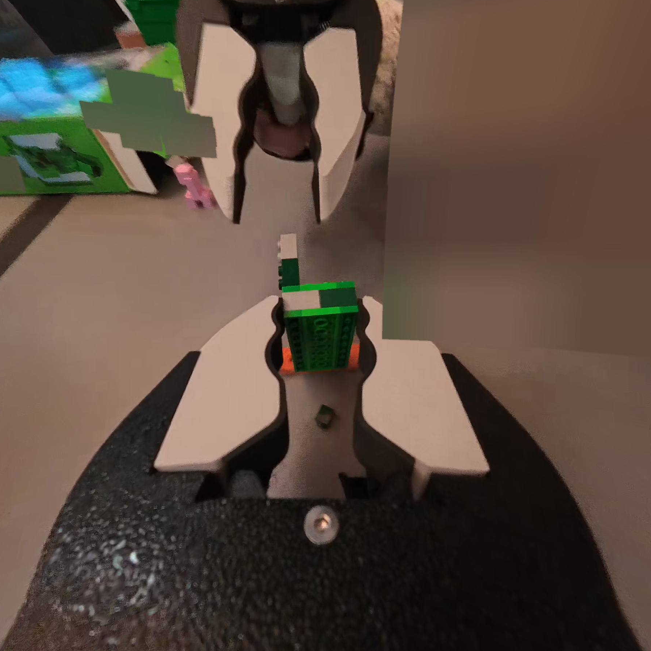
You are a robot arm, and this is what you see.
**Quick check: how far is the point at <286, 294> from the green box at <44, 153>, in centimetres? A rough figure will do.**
That's roughly 36 centimetres.

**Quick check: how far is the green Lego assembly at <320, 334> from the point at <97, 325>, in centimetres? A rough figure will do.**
That's roughly 20 centimetres.

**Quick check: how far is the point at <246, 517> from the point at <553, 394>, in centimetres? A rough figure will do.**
That's roughly 19 centimetres.

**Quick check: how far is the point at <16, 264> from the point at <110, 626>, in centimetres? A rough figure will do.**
That's roughly 37 centimetres.

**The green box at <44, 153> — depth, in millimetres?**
It's about 291 millimetres away.

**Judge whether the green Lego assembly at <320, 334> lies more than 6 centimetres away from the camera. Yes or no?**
yes

